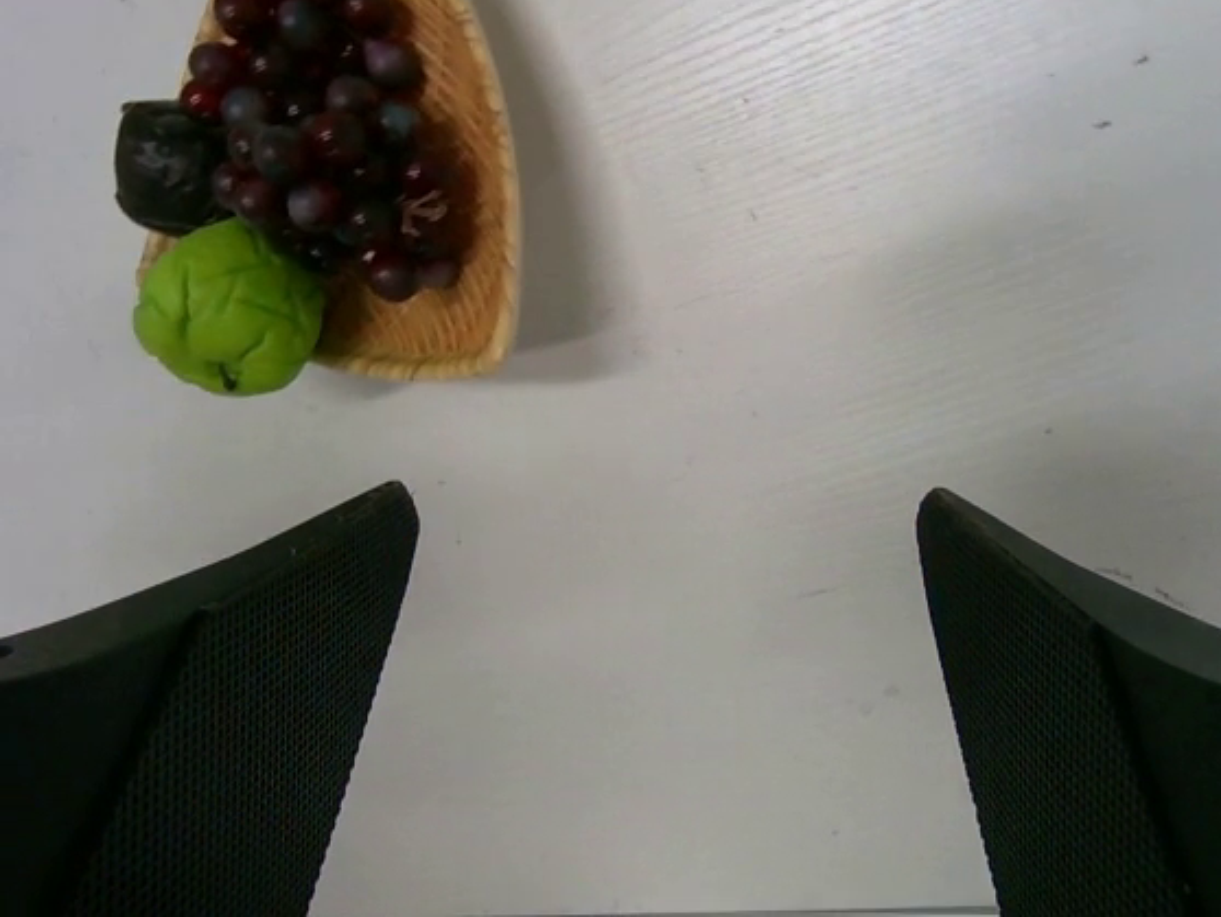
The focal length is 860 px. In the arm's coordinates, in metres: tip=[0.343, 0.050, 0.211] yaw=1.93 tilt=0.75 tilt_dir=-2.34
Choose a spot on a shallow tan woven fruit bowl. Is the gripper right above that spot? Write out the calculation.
Shallow tan woven fruit bowl: pixel (454, 331)
Going straight down, the gripper lands at: (880, 340)
Offset right in the picture ~ -0.167 m
Offset up in the picture ~ -0.001 m
Picture right, in the arm's axes = (cos(yaw), sin(yaw)) = (cos(1.93), sin(1.93)) = (-0.352, 0.936)
Picture up, in the arm's axes = (-sin(yaw), cos(yaw)) = (-0.936, -0.352)
Move = offset right * picture right + offset up * picture up = -0.167 * (-0.352, 0.936) + (-0.001) * (-0.936, -0.352) = (0.060, -0.156) m
Goal = tip + move = (0.343, 0.050) + (0.060, -0.156) = (0.403, -0.106) m
Length of the move = sqrt(0.060**2 + (-0.156)**2) = 0.167 m
Lined up (within 0.02 m)? 0.167 >= 0.02, so no
